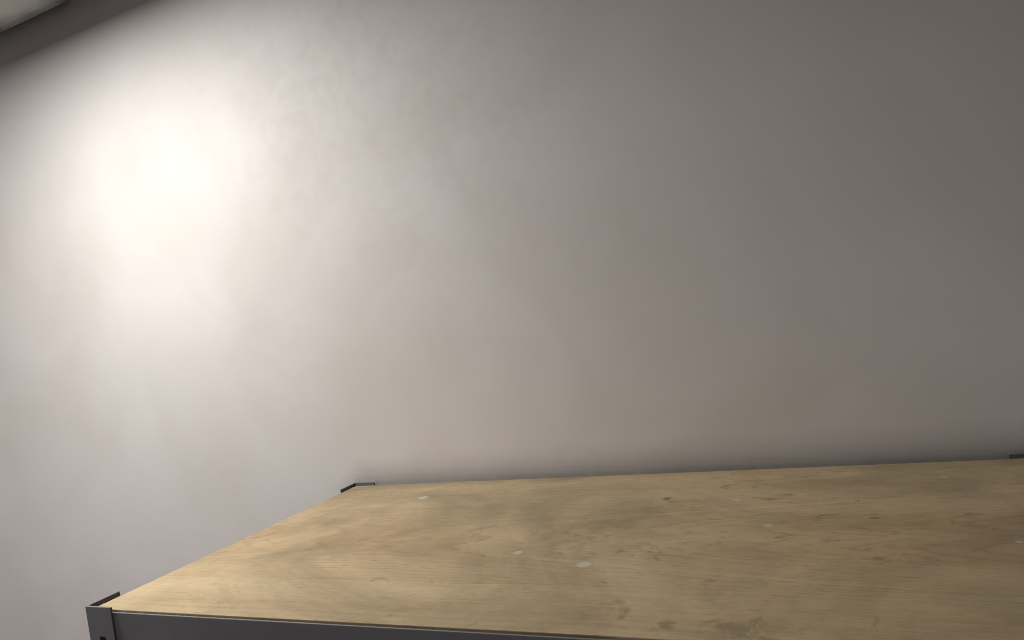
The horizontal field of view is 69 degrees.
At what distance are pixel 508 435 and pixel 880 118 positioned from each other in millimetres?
606

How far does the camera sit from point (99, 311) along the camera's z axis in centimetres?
136.7

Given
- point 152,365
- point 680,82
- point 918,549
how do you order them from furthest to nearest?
1. point 152,365
2. point 680,82
3. point 918,549

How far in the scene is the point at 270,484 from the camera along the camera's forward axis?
1.228 metres

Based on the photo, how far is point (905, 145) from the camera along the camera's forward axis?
81.2 cm

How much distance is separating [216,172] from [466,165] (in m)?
0.466

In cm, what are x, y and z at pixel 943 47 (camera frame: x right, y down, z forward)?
(46.0, -29.1, 79.1)

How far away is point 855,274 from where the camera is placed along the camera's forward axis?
2.764ft

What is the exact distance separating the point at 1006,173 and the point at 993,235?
0.065 m

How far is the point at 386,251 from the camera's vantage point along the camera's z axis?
3.607 ft

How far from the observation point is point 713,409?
3.018ft

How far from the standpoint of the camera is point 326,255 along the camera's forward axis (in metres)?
1.145

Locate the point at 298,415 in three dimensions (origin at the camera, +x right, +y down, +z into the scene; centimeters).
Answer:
(-34.4, 15.4, 119.3)

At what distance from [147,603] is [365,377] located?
18.19 inches

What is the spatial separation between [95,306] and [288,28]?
0.643 meters

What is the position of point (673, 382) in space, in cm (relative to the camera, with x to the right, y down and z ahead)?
(20.4, 7.9, 93.8)

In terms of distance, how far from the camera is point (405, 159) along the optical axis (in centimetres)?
107.4

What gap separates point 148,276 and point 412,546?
0.808 m

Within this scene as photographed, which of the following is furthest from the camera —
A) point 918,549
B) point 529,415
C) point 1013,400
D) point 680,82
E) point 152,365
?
point 152,365

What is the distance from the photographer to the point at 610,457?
3.216ft

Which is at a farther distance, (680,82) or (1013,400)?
(680,82)

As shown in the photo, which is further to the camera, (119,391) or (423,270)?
(119,391)
